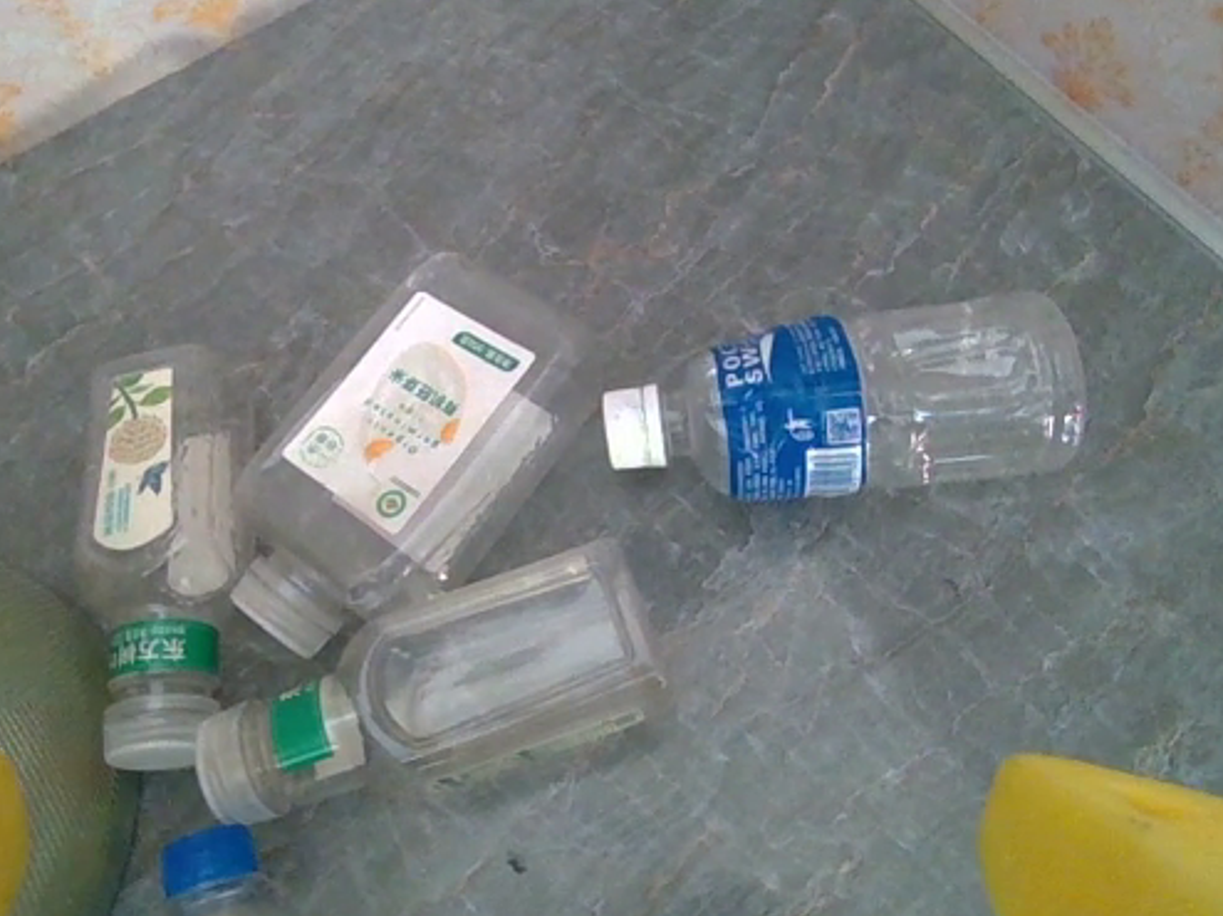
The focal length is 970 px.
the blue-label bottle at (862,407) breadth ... 6.2 centimetres.
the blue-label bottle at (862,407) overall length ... 16.0 centimetres.
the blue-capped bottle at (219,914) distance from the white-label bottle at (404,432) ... 17.6 centimetres.
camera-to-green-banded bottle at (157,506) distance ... 36.4 centimetres.
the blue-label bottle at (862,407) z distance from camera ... 32.6 centimetres.
